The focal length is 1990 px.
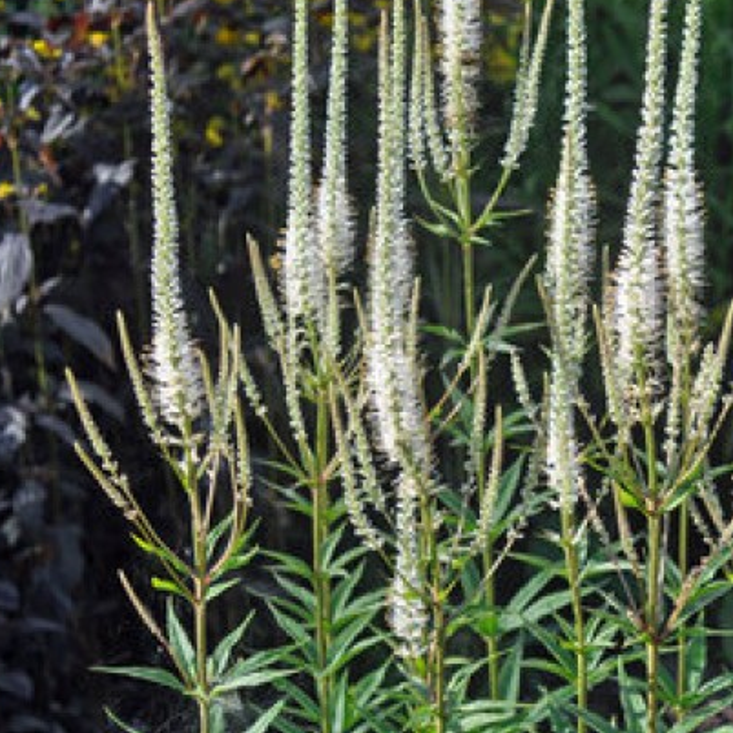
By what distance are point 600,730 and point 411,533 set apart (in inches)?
13.8

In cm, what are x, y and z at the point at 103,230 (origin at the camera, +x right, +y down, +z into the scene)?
(-53, -28, 405)

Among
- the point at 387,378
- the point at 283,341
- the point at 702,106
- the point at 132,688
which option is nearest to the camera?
the point at 387,378

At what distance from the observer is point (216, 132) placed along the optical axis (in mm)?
4092

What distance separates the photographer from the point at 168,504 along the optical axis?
12.9 ft

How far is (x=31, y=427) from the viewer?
3.87m

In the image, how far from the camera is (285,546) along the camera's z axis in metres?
3.90

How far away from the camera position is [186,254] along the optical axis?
13.4 ft

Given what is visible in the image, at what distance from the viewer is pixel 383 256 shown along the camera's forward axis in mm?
2339

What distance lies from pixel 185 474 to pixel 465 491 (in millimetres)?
367

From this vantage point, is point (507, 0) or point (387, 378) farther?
point (507, 0)

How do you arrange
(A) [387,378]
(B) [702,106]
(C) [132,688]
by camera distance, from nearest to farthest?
(A) [387,378] → (C) [132,688] → (B) [702,106]

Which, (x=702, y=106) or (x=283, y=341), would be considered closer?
(x=283, y=341)

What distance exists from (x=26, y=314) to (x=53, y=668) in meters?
0.69

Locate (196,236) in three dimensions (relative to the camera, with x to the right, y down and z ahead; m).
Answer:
(-0.35, -0.27, 4.10)

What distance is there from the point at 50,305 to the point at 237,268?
1.29 ft

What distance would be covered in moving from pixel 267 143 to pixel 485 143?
0.58 m

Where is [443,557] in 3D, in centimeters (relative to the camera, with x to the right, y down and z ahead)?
(10, 24, 249)

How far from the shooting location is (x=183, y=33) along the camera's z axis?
13.6ft

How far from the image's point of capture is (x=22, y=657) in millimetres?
3860

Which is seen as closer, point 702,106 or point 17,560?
point 17,560

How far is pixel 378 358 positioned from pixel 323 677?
1.82 ft

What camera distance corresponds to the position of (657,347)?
2.51 meters
